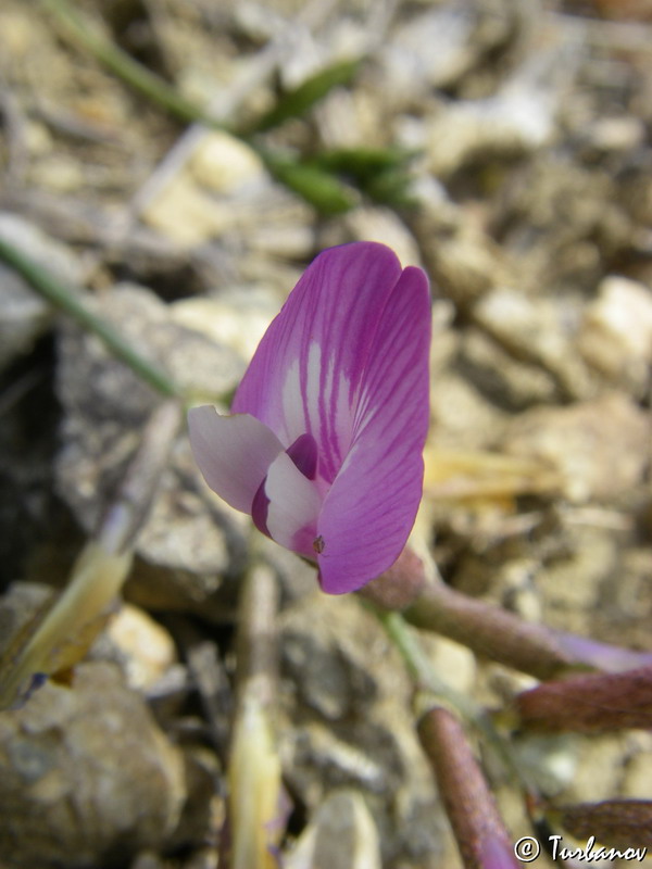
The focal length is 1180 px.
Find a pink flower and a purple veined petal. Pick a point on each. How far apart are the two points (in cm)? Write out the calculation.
Pink flower: at (333, 418), depth: about 6.1 cm
Purple veined petal: at (383, 446), depth: about 5.5 cm
Gap in the image plane: about 0.3 cm
Depth gap = 6.1 - 5.5 = 0.6 cm
Distance = sqrt(gap in the image plane^2 + depth gap^2) = sqrt(0.3^2 + 0.6^2) = 0.7 cm
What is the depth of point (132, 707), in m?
0.079
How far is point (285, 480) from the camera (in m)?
0.058
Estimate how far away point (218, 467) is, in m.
0.059
